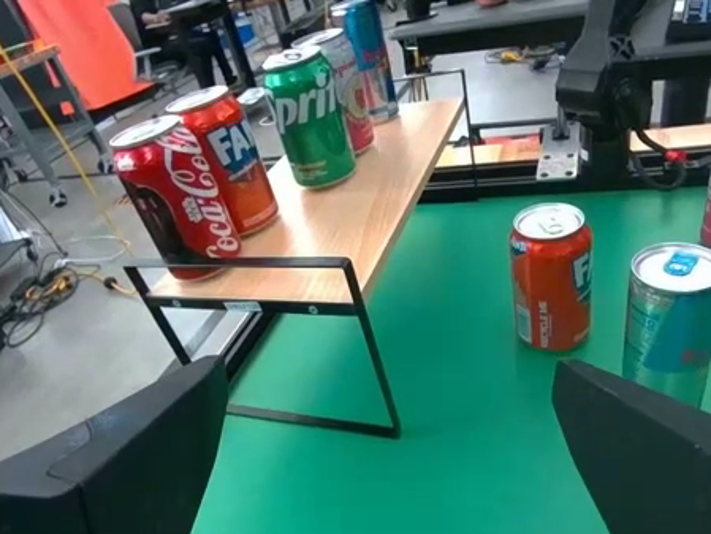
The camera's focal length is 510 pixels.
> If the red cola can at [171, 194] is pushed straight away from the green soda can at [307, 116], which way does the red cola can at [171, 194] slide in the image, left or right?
Left
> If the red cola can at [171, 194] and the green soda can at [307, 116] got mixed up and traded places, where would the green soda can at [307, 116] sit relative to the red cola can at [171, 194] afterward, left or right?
Left
